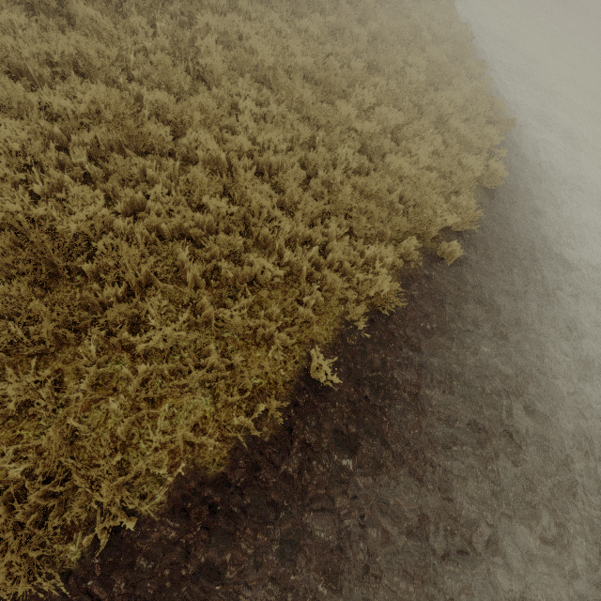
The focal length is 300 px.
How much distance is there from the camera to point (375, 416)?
425cm

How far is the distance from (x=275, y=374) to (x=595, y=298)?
29.1ft

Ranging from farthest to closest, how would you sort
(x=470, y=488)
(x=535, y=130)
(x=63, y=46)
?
(x=535, y=130) > (x=63, y=46) > (x=470, y=488)

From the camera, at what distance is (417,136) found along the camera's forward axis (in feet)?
27.3

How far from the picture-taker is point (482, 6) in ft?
77.9

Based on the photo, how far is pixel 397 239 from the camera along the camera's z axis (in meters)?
6.25

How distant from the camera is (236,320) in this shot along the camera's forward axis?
379 cm

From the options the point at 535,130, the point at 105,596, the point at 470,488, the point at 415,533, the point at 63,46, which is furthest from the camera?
the point at 535,130

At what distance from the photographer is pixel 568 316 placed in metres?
6.96

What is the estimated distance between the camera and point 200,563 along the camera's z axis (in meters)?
2.94

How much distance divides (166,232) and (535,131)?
618 inches

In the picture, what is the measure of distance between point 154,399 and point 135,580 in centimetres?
160

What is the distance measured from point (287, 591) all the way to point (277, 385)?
206 centimetres

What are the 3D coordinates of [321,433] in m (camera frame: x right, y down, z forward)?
(0.27, 1.72, 3.90)

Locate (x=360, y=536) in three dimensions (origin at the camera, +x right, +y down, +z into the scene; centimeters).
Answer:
(69, 275, 350)

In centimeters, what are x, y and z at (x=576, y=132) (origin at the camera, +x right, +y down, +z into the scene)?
(1355, -824, 1477)

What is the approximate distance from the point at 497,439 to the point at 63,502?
5.67 metres

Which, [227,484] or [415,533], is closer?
[227,484]

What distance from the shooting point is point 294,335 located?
4.43m

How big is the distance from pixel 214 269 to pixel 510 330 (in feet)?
19.2

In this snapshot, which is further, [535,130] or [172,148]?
[535,130]

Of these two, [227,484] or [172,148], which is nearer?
[227,484]

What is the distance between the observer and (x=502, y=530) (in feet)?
13.4
